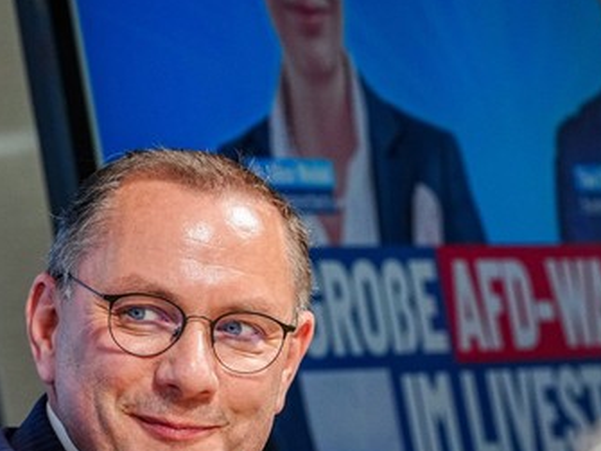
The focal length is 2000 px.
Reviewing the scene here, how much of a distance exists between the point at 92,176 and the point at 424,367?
160 cm

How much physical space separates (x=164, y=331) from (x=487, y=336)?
1842 millimetres

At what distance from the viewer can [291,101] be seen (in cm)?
405

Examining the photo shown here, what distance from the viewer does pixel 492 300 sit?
4380 mm

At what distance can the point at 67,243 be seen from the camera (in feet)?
8.95

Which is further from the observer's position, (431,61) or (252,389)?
(431,61)

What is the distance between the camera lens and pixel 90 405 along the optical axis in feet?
8.53

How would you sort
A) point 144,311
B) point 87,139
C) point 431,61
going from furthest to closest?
point 431,61, point 87,139, point 144,311

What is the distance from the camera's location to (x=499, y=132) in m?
4.47

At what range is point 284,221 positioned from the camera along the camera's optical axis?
9.18ft

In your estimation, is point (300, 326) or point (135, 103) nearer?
point (300, 326)

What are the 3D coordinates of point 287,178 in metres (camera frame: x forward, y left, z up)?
(4.00, 0.03, 0.09)

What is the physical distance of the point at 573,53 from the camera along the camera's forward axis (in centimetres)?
467

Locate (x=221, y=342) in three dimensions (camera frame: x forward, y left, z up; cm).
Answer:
(267, 11, -16)

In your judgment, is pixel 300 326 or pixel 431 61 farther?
pixel 431 61

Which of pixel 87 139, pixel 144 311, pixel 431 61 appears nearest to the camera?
pixel 144 311

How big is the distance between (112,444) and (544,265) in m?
2.11

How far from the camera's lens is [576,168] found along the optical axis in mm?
4624

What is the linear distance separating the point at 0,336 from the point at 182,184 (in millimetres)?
1152

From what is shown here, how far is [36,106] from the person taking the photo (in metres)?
3.66

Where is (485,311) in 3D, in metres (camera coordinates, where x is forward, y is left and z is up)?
(4.36, -0.40, -0.19)

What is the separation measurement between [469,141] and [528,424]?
63cm

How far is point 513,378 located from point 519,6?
85 centimetres
